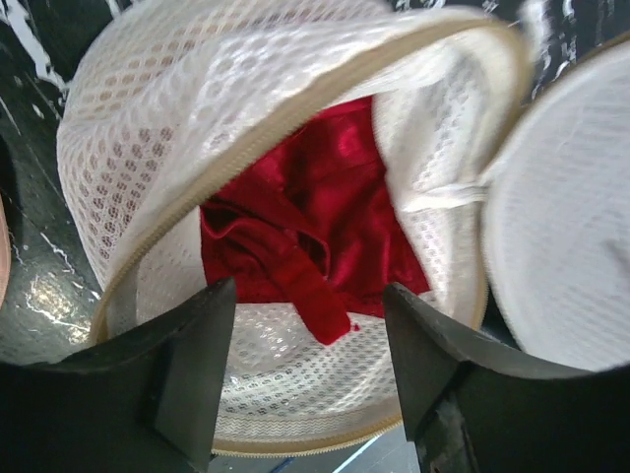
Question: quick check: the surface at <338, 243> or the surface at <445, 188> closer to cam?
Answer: The surface at <445, 188>.

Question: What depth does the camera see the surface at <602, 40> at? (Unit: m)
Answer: 0.340 meters.

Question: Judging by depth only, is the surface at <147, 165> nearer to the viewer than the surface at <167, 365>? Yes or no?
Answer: No.

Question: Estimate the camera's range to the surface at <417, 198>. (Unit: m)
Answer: 0.170 meters.

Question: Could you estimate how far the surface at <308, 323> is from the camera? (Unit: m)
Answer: 0.185 meters.

